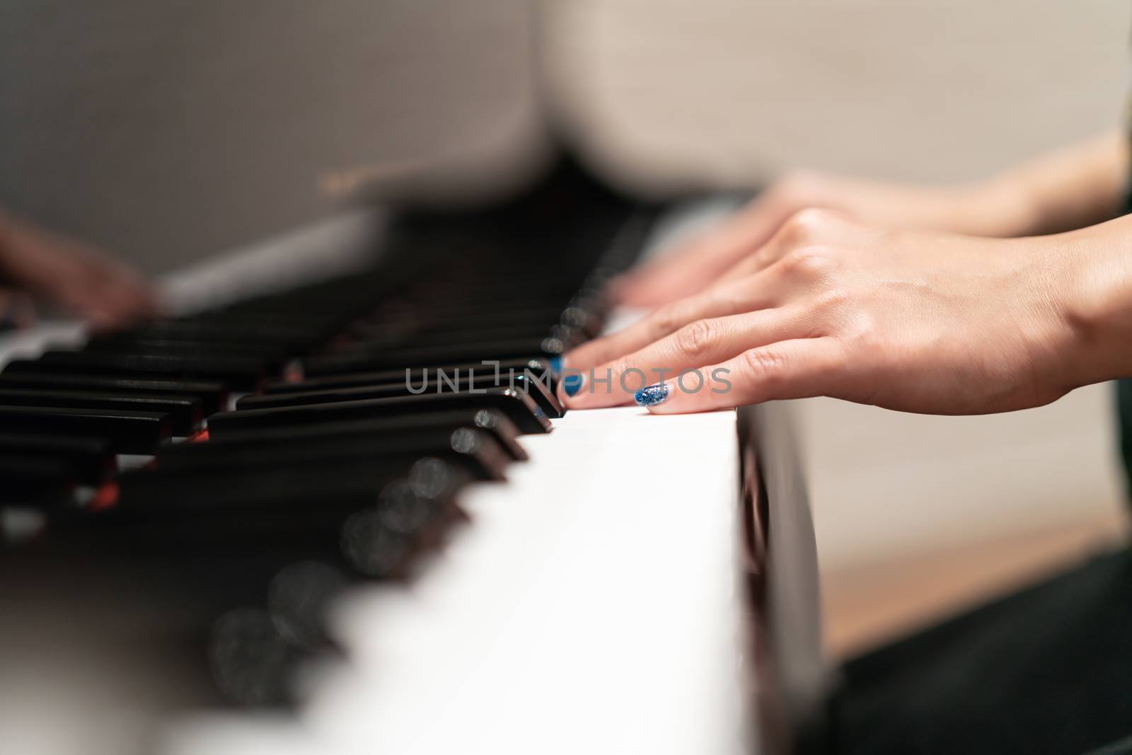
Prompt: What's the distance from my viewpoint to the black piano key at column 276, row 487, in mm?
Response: 272 millimetres

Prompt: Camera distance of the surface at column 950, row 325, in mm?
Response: 342 millimetres

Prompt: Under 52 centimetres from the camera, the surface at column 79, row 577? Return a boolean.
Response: True

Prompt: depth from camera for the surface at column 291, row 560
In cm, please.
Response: 23.7 centimetres

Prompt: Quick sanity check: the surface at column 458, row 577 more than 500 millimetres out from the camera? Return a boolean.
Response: False

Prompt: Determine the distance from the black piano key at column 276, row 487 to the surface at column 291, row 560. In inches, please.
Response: 1.6 inches

